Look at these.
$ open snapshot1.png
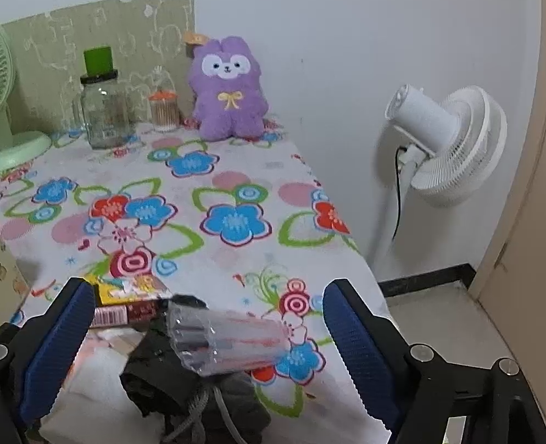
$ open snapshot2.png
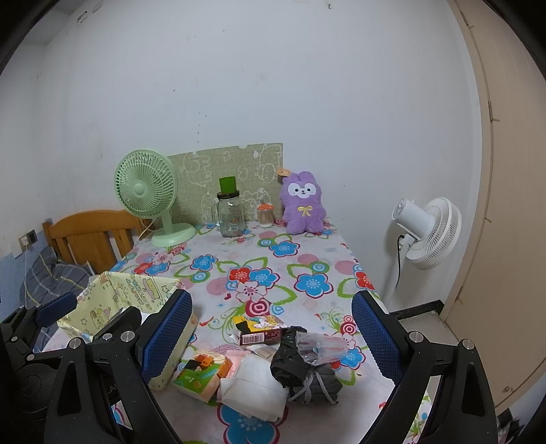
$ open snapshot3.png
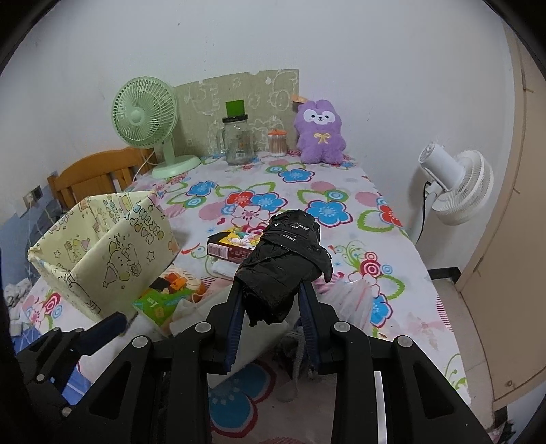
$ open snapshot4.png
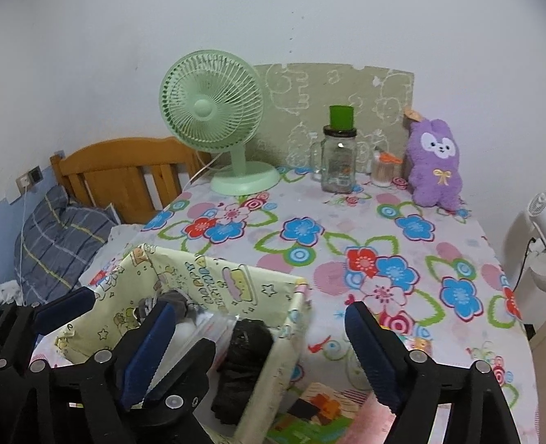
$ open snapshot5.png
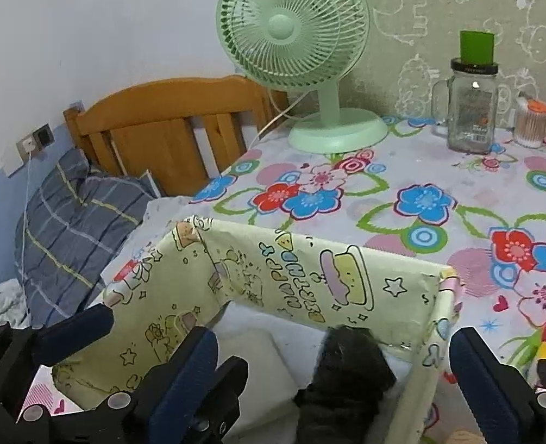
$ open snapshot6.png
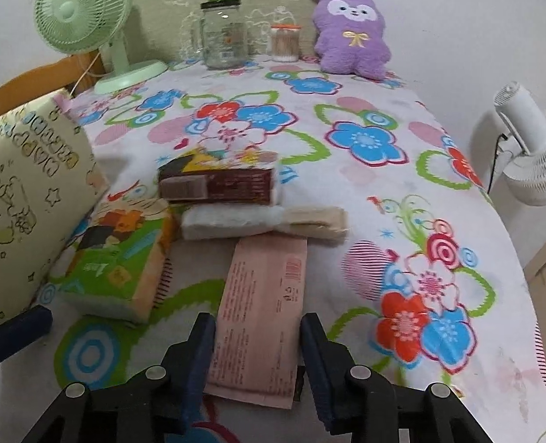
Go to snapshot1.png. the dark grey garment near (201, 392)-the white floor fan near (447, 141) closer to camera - The dark grey garment
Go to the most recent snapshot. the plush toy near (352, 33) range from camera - 38.4 centimetres
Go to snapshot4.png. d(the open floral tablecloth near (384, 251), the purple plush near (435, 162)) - 26.5 centimetres
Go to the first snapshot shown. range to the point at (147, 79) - 64.3 centimetres
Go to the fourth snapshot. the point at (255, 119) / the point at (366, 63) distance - 32.4 centimetres
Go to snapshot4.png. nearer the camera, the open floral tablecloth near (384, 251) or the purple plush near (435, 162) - The open floral tablecloth
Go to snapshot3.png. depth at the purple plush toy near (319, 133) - 51.5 centimetres
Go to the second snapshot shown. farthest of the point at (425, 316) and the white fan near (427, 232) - The point at (425, 316)
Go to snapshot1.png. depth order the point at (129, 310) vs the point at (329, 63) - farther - The point at (329, 63)
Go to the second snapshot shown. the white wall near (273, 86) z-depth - 60.8 centimetres
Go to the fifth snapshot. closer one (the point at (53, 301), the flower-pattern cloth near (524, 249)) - The flower-pattern cloth near (524, 249)
